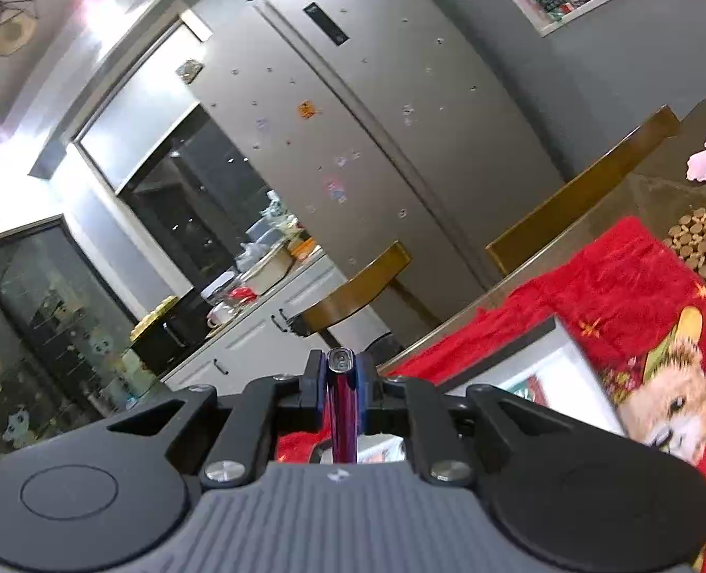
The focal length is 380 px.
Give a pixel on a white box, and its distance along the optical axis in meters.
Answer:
(541, 368), 0.339 meters

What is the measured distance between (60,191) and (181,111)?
1148 mm

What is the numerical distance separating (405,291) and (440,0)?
1.155m

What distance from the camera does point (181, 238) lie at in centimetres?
233.7

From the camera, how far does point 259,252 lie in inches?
76.27

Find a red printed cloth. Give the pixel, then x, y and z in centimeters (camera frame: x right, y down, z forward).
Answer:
[644,301], at (28.1, 1.8, 29.4)

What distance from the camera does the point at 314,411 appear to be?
0.299 feet

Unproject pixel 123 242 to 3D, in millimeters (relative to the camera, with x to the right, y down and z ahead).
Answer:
(-1529, -283, 2238)

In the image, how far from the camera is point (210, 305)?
2.261 metres

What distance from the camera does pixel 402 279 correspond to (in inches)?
57.21

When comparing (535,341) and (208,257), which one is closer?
(535,341)

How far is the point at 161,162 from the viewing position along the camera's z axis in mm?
2159

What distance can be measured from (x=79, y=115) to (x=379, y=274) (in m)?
2.344

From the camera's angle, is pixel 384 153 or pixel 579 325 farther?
pixel 384 153

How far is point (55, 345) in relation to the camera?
166.3cm

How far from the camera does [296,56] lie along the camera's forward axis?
119.5 centimetres

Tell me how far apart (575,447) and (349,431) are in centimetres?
6.9

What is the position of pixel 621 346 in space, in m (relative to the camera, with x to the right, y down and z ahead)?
(0.246, 0.058, 0.288)

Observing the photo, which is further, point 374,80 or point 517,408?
point 374,80
